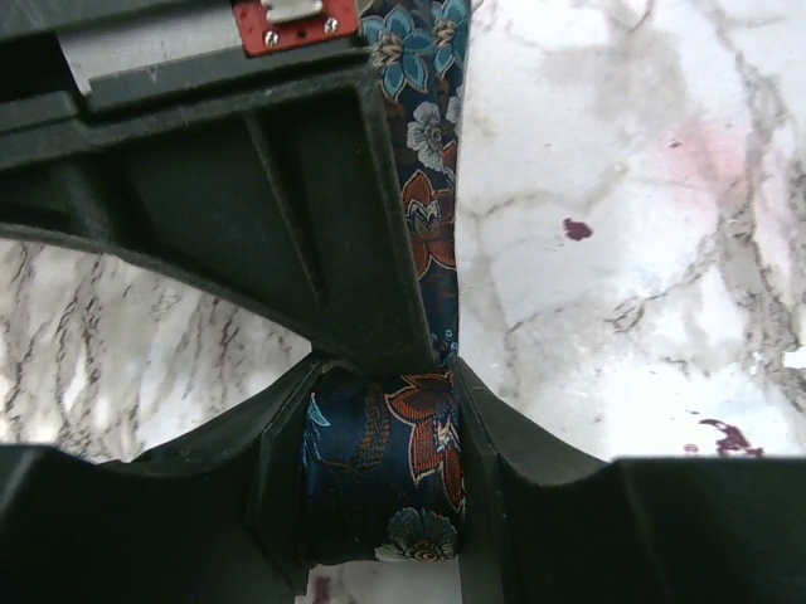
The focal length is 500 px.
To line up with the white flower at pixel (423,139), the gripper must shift right.
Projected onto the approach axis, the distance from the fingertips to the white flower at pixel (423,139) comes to 0.040m.
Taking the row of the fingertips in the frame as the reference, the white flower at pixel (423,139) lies above it.
